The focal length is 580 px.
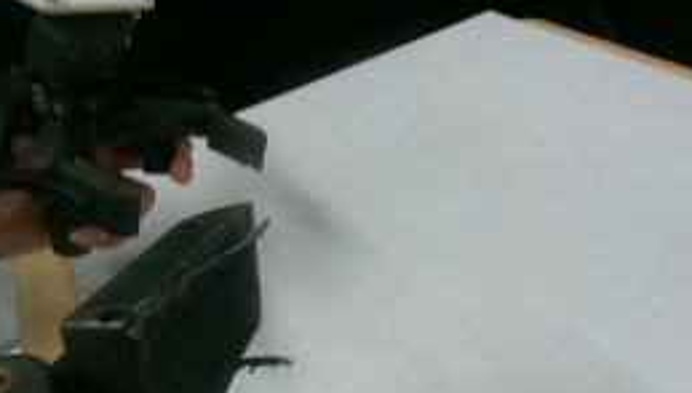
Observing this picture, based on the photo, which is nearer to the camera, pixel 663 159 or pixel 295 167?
pixel 663 159

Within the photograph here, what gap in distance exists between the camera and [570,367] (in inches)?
10.98

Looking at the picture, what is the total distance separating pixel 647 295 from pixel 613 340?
3.9 cm

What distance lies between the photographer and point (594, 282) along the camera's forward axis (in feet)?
1.044

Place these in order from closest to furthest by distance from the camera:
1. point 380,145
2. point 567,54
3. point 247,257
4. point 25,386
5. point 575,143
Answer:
point 25,386, point 247,257, point 575,143, point 380,145, point 567,54

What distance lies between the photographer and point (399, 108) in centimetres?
53.4

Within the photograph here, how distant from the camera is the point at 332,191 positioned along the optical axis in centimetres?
45.3

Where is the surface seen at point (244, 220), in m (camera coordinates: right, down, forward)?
(-0.016, 0.004, 0.095)

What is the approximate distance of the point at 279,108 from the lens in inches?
23.21

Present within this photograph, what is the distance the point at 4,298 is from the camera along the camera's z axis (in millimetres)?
1554

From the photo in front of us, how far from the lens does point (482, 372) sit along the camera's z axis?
291 millimetres

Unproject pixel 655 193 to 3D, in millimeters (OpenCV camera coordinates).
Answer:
(208, -2, 365)

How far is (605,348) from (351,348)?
137 mm

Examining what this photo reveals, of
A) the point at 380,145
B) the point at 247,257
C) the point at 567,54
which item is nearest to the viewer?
the point at 247,257

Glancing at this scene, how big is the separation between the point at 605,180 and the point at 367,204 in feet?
0.561

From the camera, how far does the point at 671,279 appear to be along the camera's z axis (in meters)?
0.306

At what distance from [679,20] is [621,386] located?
1.430 metres

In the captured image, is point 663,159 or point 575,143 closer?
point 663,159

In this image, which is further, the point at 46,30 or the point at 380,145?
the point at 380,145

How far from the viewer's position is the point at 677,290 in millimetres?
299

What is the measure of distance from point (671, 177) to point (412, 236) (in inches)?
7.24

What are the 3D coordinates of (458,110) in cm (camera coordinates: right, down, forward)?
(10.0, -7.6, 50.8)

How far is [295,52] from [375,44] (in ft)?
0.682
